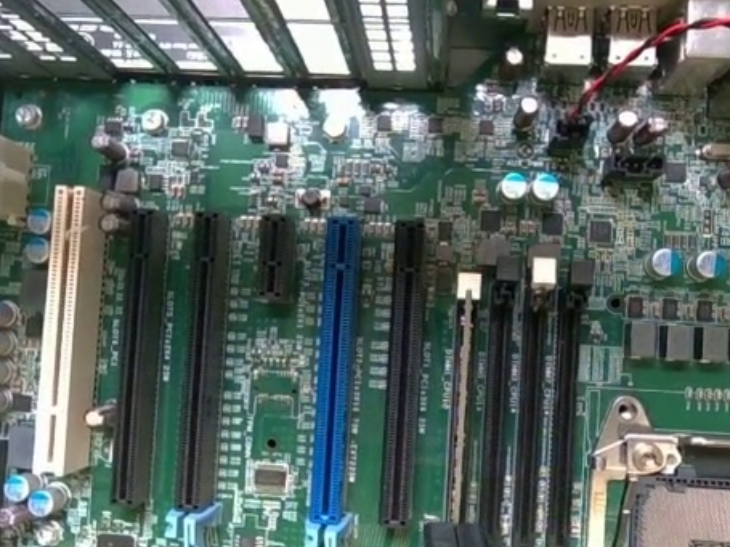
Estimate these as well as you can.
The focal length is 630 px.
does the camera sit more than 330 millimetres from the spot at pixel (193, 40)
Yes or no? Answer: No
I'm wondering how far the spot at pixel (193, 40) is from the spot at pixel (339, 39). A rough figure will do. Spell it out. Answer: Forty-three millimetres
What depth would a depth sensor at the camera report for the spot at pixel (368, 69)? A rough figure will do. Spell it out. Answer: One hundred eighty-nine millimetres
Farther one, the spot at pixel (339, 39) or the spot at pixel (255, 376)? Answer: The spot at pixel (255, 376)
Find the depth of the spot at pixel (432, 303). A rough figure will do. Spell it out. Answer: One hundred ninety-three millimetres
